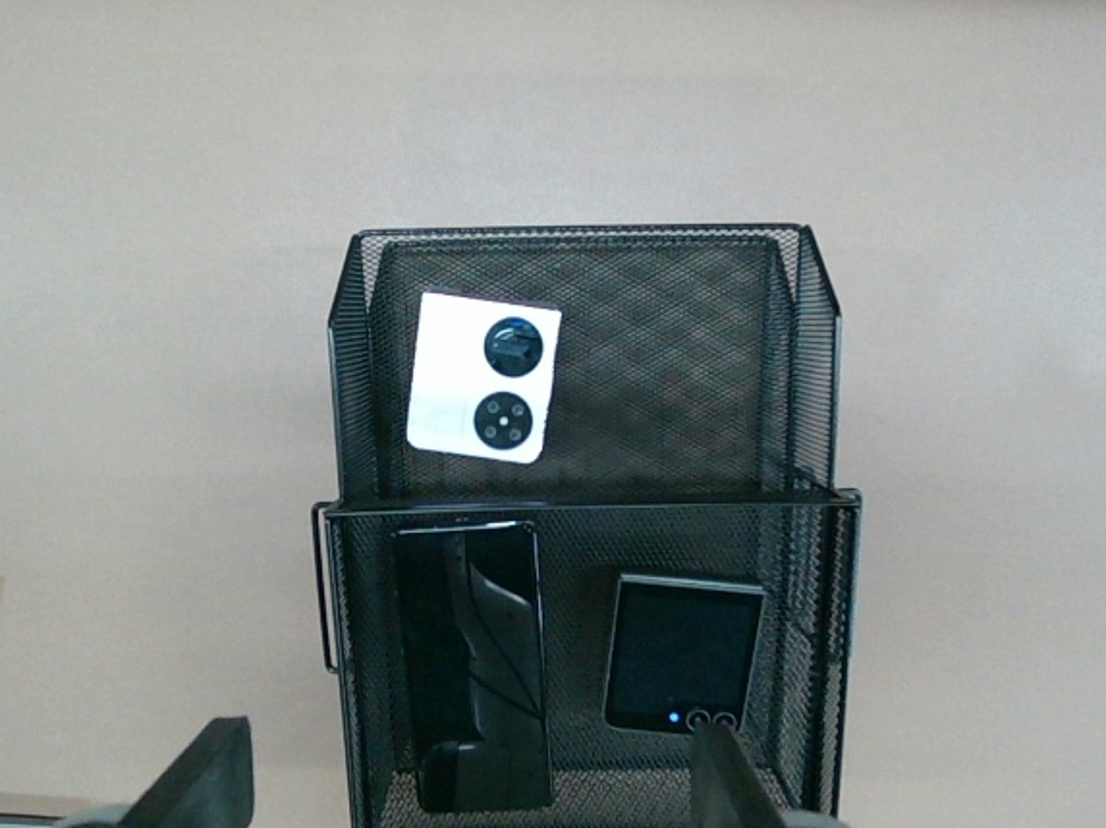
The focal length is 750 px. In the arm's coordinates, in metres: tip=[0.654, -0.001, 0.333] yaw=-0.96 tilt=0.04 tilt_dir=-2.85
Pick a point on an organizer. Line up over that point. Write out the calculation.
Organizer: at (580, 504)
Going straight down, the gripper lands at: (508, 519)
Gap right in the picture ≈ 0.034 m
Gap up in the picture ≈ 0.013 m
Picture right, in the arm's axes = (cos(yaw), sin(yaw)) = (cos(-0.96), sin(-0.96)) = (0.574, -0.819)
Picture up, in the arm's axes = (-sin(yaw), cos(yaw)) = (0.819, 0.574)
Move = gap right × picture right + gap up × picture up = 0.034 × (0.574, -0.819) + 0.013 × (0.819, 0.574) = (0.030, -0.020) m
New position = tip + move = (0.654, -0.001) + (0.030, -0.020) = (0.684, -0.021) m
Length of the move = √(0.030² + (-0.020)²) = 0.036 m
Lined up before moving (within 0.02 m)? 0.036 ≥ 0.02, so no
